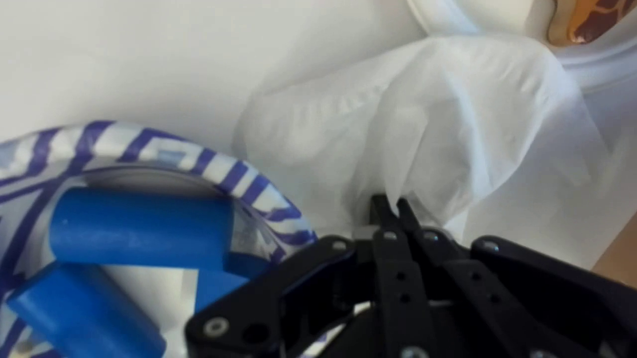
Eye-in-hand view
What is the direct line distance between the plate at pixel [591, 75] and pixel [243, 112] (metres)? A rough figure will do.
0.15 m

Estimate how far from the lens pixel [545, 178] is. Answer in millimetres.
178 mm

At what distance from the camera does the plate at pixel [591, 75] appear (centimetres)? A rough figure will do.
16 cm

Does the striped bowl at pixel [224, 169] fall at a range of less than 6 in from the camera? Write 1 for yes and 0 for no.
1

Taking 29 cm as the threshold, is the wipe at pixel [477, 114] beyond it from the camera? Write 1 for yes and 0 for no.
0

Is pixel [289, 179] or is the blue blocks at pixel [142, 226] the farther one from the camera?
pixel [289, 179]

